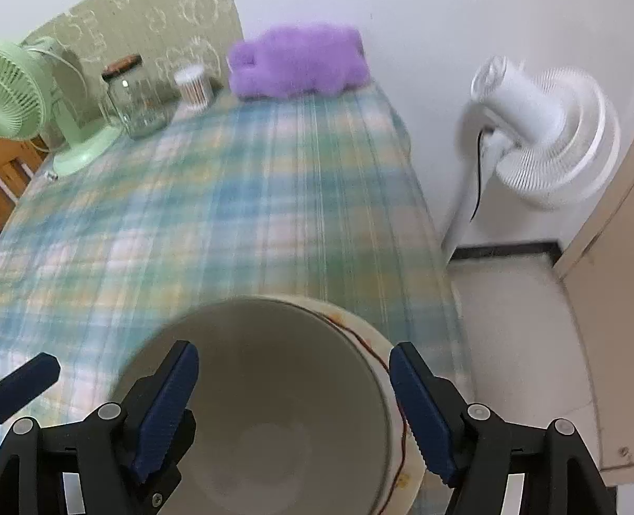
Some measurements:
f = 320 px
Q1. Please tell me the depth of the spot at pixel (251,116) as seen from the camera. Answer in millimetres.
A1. Close to 459 millimeters.

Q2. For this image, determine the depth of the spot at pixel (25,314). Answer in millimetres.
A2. 286 millimeters from the camera.

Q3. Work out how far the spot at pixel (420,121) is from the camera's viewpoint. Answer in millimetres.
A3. It's 631 millimeters away.

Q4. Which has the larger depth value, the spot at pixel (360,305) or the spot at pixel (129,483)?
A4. It's the spot at pixel (360,305).

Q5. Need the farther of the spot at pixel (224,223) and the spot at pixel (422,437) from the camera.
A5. The spot at pixel (224,223) sits farther back.

